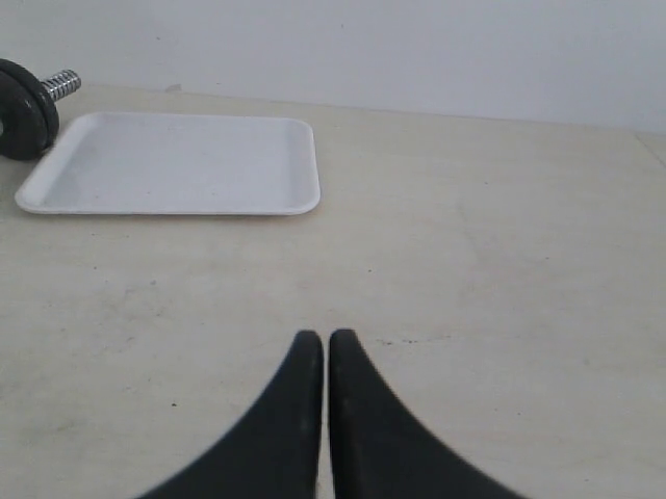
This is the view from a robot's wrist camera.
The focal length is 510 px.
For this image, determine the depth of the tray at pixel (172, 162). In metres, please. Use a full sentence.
The depth of the tray at pixel (172, 162) is 0.525 m.
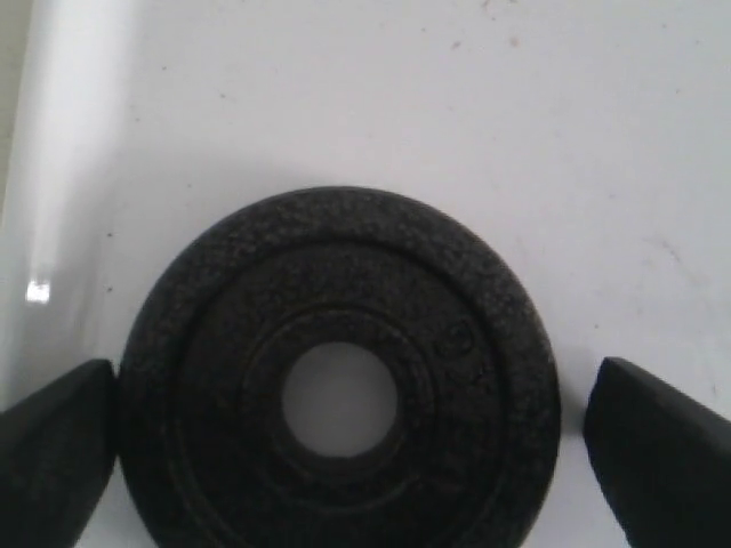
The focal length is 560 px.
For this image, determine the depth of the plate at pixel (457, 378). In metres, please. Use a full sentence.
The depth of the plate at pixel (457, 378) is 0.112 m.
